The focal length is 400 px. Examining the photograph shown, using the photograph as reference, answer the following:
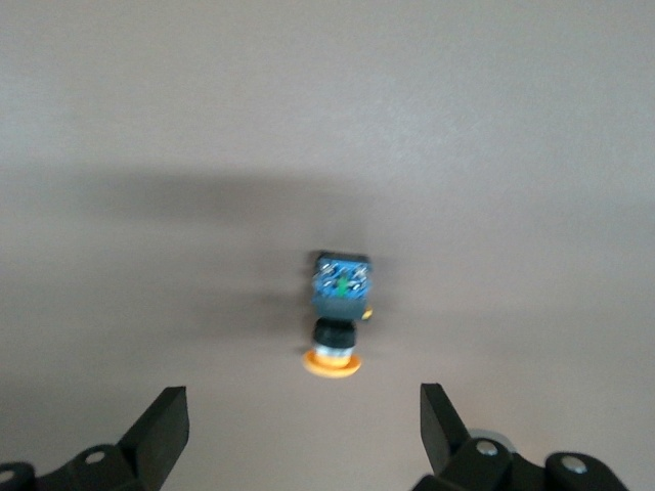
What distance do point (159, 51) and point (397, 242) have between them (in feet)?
0.633

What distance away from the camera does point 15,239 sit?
26.2 centimetres

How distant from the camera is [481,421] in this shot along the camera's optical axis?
301 mm

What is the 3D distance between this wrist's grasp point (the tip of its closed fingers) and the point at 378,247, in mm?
130

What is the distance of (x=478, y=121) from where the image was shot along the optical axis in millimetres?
254

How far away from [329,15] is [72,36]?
15.6 cm

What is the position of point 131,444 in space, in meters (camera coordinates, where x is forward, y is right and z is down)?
(0.113, -0.057, 0.057)

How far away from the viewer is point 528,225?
10.62 inches

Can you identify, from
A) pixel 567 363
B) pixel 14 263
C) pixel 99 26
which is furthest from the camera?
pixel 567 363

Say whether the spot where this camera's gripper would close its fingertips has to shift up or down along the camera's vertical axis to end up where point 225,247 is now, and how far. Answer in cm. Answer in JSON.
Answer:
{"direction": "up", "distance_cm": 6.0}

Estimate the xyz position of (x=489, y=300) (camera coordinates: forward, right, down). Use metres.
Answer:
(0.280, 0.113, 0.038)

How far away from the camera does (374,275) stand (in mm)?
275

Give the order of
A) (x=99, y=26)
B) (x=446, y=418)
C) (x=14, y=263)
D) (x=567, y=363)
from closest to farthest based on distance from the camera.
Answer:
(x=446, y=418), (x=99, y=26), (x=14, y=263), (x=567, y=363)

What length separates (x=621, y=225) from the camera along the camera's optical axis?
0.890 ft

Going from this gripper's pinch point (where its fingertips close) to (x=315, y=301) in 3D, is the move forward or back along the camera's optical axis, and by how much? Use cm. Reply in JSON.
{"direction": "forward", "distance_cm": 8.8}

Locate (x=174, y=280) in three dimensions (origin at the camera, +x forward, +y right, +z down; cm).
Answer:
(27.2, -10.7, 2.3)

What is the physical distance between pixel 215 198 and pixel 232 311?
79mm

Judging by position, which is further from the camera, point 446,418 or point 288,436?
point 288,436

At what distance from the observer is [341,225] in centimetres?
26.7

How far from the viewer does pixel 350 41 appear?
24.2 centimetres

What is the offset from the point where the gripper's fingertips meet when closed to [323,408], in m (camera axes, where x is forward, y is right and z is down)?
(0.132, 0.006, 0.061)

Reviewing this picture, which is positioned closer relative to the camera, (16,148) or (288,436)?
(16,148)

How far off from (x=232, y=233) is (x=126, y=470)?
0.181 m

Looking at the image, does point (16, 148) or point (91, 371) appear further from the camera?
point (91, 371)

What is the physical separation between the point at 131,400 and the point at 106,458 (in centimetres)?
21.6

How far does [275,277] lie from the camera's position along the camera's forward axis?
27.3cm

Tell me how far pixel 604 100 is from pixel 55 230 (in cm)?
37.0
